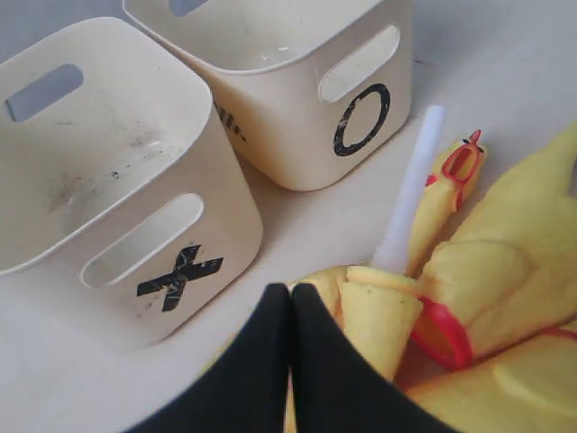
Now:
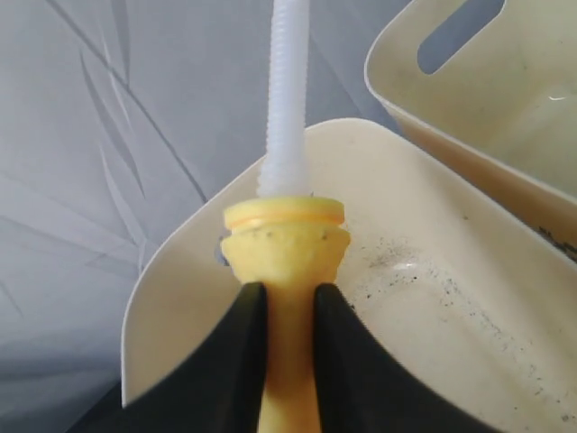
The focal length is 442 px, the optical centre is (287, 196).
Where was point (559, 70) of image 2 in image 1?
[269, 38]
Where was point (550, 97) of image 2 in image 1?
[264, 55]
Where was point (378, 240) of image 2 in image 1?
[136, 123]
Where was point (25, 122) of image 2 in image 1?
out of view
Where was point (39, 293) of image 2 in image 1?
out of view
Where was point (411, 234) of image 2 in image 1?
[155, 116]
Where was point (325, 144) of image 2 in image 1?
[91, 37]
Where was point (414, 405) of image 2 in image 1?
on the gripper
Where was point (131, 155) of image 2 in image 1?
out of view
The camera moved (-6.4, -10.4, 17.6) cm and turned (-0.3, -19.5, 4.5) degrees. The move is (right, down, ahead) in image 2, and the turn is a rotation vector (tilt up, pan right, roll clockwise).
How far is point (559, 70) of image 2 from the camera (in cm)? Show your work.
Match in image 1: (269, 38)
Lens distortion: small
Without the rotation = (269, 38) rotated by (0.3, 19.5, -4.5) degrees = (410, 25)
Shift in x = 410 - 559 = -149 px
Pixels from centre = 410 - 287 = 123 px
Depth = (focal length * move right - pixels from centre * move ahead) / shift = (442 * (-6.4) - 123 * 17.6) / (-149) = (-2828.8 - 2164.8) / (-149) = -4993.6 / (-149) = 33.5 cm
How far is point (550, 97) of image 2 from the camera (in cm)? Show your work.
Match in image 1: (264, 55)
Lens distortion: small
Without the rotation = (264, 55) rotated by (0.3, 19.5, -4.5) degrees = (406, 43)
Shift in x = 406 - 550 = -144 px
Pixels from centre = 406 - 287 = 119 px
Depth = (focal length * move right - pixels from centre * move ahead) / shift = (442 * (-6.4) - 119 * 17.6) / (-144) = (-2828.8 - 2094.4) / (-144) = -4923.2 / (-144) = 34.2 cm
